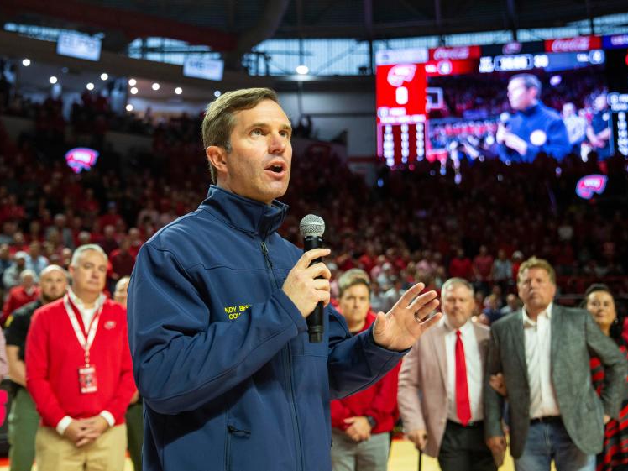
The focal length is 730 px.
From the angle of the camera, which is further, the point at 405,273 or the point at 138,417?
the point at 405,273

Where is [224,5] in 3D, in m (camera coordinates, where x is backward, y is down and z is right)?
(-23.84, -7.49, -2.91)

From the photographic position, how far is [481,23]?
80.2 ft

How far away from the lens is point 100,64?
20.5 m

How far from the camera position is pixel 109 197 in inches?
609

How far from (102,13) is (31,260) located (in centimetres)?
1260

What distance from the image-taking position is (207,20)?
24931mm

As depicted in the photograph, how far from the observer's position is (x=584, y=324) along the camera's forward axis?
15.0 ft

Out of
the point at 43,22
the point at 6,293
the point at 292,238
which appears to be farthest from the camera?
the point at 43,22

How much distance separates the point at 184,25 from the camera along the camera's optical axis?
21.9 meters

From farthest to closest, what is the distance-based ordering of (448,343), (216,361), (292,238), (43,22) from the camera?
1. (43,22)
2. (292,238)
3. (448,343)
4. (216,361)

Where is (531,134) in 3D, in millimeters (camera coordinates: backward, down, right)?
(-20634, -2802, 6030)

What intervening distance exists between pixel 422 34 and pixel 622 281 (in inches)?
544

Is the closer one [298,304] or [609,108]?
[298,304]

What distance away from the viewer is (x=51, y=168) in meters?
16.2

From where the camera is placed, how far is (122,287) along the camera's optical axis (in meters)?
6.08

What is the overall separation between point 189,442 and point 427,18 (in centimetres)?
2509

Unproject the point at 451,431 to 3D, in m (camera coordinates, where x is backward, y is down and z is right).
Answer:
(-4.73, 1.26, 0.88)

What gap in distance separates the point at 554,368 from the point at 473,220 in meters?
13.3

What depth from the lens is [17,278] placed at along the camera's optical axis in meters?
9.59

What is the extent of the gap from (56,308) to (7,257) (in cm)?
609

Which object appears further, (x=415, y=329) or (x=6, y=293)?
(x=6, y=293)

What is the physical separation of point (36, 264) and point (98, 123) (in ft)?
30.8
